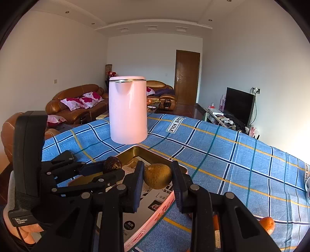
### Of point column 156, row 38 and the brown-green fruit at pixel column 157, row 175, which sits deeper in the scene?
point column 156, row 38

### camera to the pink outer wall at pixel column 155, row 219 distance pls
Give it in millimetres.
148 millimetres

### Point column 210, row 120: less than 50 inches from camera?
no

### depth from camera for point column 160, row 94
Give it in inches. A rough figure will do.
133 inches

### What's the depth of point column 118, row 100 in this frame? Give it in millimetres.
327 millimetres

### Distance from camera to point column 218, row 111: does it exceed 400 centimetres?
no

